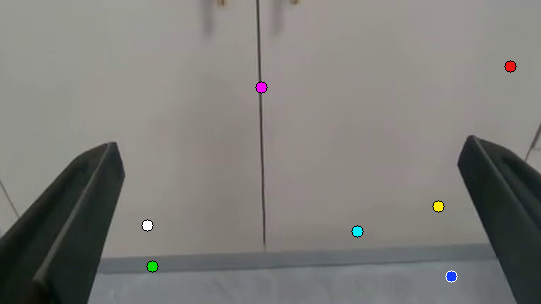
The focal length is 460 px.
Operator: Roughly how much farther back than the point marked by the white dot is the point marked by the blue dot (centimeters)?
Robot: 11.8
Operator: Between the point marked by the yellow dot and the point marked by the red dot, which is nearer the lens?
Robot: point marked by the red dot
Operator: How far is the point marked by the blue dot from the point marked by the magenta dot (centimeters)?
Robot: 55.6
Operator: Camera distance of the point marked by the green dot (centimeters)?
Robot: 88.7
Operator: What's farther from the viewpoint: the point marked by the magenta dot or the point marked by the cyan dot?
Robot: point marked by the cyan dot
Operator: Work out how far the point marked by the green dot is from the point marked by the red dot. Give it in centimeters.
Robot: 69.8
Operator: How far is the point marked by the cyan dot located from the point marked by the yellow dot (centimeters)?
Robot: 14.1
